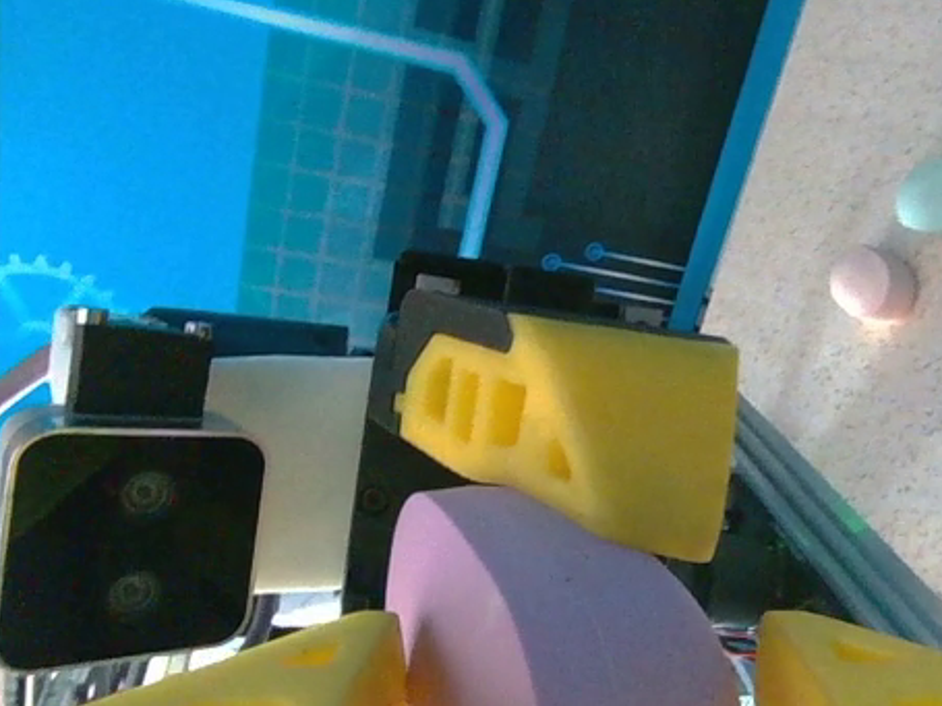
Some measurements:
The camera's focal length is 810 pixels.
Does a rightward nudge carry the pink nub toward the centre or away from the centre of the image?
Away from the centre.
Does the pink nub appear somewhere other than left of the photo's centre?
Yes.
